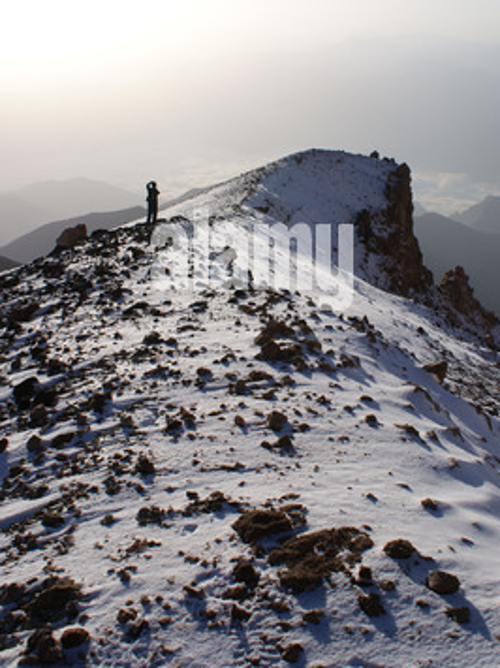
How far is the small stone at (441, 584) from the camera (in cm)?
461.3
